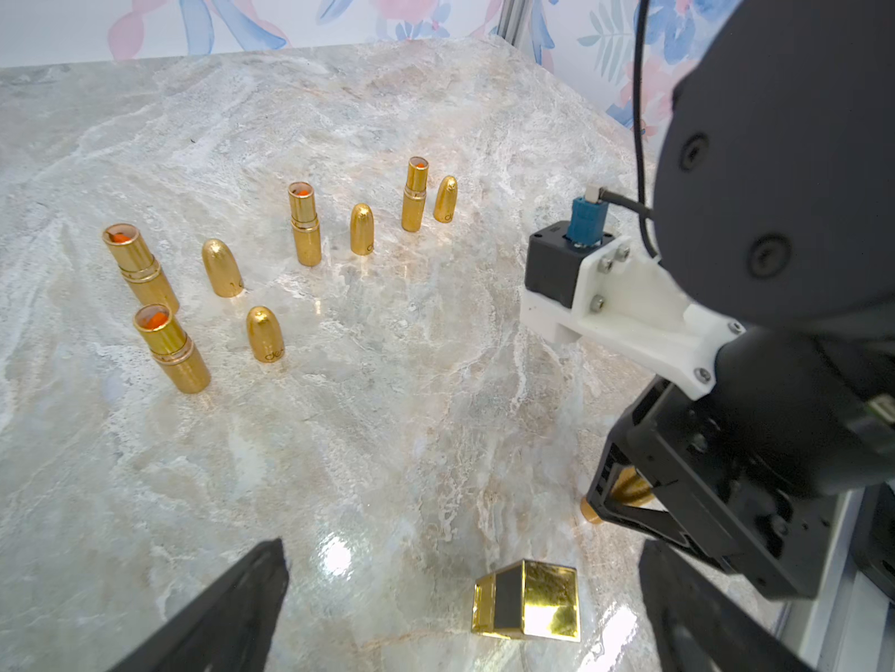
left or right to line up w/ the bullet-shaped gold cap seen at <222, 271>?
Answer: Left for the bullet-shaped gold cap seen at <222, 271>.
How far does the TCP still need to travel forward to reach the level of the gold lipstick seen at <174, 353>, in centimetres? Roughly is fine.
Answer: Roughly 11 cm ahead of the tips.
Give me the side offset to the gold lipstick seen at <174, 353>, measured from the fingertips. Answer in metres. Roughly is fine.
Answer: 0.15 m left.
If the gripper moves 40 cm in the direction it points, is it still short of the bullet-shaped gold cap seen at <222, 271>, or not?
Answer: Nope.
